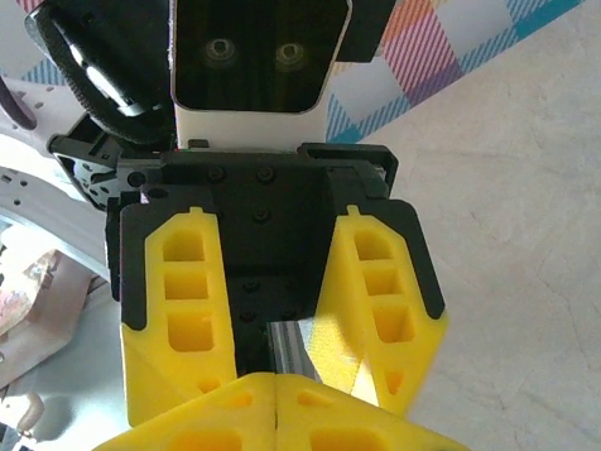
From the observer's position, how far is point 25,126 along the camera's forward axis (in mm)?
286

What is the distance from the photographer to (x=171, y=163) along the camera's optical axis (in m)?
0.15

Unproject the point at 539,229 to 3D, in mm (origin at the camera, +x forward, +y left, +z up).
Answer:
(469, -219, -3)

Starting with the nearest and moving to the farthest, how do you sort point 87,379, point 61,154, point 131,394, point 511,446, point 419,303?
point 131,394
point 419,303
point 61,154
point 511,446
point 87,379

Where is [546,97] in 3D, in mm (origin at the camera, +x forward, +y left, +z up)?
(570, -276, 144)

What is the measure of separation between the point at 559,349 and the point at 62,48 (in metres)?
0.39

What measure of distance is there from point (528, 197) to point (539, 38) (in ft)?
0.87

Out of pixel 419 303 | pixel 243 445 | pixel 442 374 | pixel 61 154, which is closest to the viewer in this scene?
pixel 243 445

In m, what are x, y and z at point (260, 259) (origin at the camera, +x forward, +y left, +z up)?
(0.173, 0.014, -0.012)

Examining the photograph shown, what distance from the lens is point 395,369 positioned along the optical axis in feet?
0.40

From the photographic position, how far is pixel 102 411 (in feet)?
2.13

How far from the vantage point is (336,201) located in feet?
0.50

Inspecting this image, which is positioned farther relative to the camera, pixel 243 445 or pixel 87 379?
pixel 87 379

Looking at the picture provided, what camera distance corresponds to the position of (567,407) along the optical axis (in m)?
0.37

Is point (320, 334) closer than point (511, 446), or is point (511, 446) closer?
point (320, 334)

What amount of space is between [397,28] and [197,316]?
66.2 cm

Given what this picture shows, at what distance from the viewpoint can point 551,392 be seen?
379 millimetres

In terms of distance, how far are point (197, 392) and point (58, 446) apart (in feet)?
2.23

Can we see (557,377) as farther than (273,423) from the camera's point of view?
Yes

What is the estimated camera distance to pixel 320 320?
0.545ft

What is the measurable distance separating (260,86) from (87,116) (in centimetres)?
19.4

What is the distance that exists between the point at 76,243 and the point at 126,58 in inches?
10.63

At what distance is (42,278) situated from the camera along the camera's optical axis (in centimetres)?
82.3
